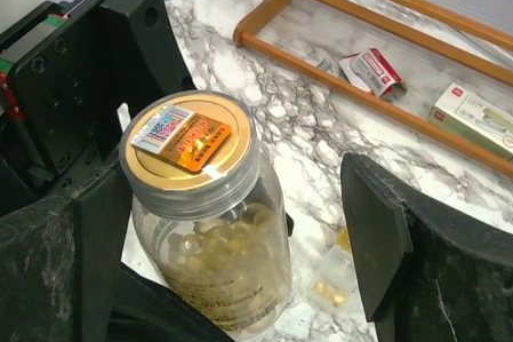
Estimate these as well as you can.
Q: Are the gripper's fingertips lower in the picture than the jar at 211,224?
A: no
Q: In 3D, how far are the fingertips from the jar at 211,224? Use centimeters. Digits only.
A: 2.6
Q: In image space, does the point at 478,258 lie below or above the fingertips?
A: below
